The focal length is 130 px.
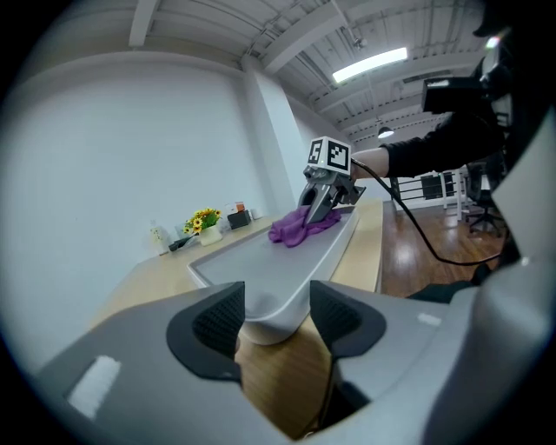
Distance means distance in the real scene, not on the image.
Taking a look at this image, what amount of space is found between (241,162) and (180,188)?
1.995 feet

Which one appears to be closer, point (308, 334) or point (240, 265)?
point (308, 334)

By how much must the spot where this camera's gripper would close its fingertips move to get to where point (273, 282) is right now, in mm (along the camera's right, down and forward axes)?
(-14, 25, 45)

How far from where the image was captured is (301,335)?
92 mm

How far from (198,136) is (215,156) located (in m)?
0.228

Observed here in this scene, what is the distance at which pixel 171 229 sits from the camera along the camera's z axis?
731 millimetres

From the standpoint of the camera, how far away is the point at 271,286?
0.493 ft

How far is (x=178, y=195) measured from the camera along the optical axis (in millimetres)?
777

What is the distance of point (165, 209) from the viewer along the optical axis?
71.0 cm

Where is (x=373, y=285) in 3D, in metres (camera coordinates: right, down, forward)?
(0.107, 0.073, 0.118)

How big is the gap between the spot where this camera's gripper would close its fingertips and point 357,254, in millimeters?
147

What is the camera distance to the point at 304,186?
1.434 metres

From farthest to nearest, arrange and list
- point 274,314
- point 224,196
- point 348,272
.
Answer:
point 224,196 → point 348,272 → point 274,314

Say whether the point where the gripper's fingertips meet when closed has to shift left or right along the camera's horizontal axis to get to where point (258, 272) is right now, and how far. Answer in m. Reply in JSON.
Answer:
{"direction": "left", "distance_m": 0.037}

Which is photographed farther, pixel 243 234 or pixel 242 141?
pixel 242 141

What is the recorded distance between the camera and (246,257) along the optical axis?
25.7cm

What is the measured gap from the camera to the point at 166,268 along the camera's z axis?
1.099 feet

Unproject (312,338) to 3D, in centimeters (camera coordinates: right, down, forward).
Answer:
(2.9, 10.0, 8.6)

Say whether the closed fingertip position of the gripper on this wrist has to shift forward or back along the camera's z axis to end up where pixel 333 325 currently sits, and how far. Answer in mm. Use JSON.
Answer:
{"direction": "back", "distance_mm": 47}

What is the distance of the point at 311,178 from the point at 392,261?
1573 millimetres

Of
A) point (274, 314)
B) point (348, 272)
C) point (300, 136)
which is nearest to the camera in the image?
point (274, 314)

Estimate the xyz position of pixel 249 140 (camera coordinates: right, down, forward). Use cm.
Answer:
(-29.9, -85.5, 126.1)

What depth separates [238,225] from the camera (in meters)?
0.857

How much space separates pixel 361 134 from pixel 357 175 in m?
5.904

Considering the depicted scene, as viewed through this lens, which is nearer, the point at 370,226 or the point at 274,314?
the point at 274,314

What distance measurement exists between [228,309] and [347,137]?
6.448 m

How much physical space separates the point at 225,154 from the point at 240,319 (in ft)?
4.141
